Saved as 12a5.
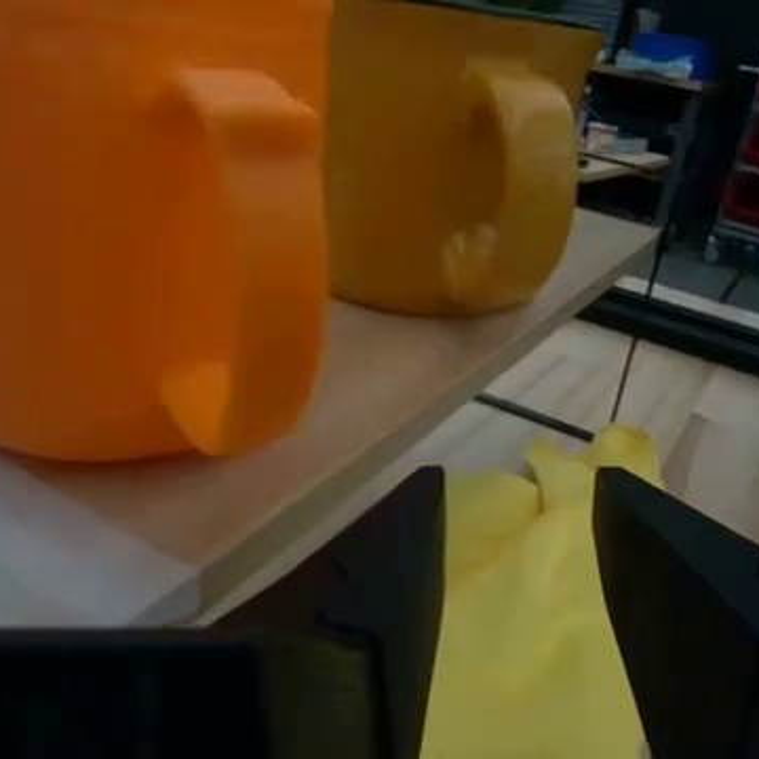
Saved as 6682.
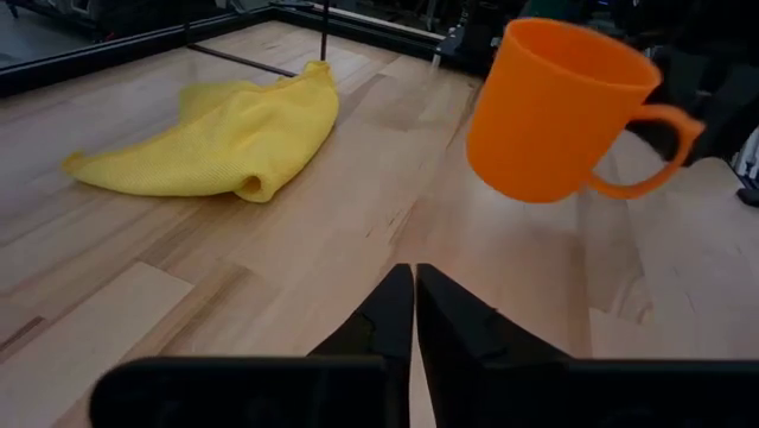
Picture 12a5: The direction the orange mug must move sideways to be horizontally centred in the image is right.
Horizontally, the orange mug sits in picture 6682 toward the right.
